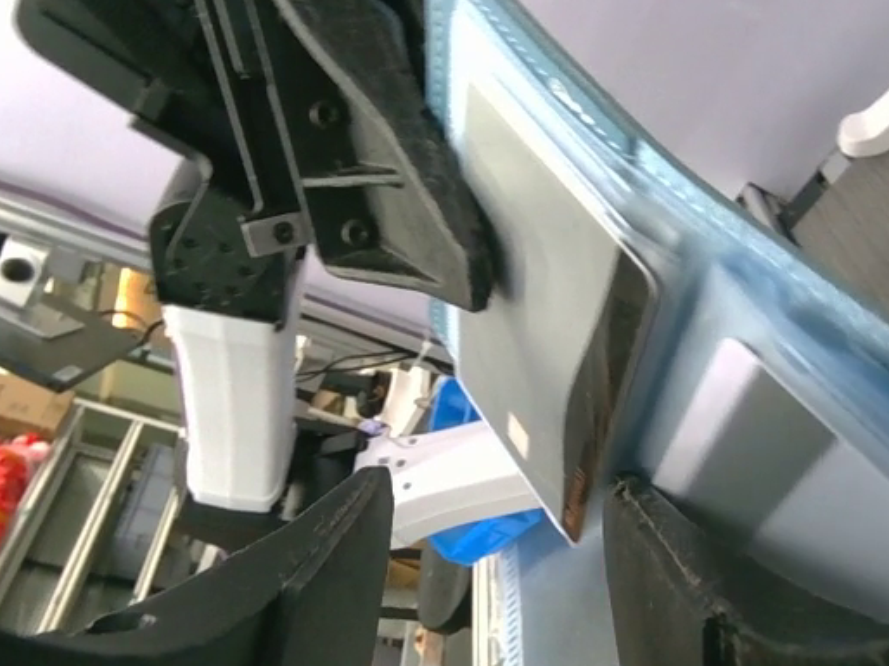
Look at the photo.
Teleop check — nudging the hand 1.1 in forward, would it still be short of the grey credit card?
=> No
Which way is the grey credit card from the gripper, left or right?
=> Right
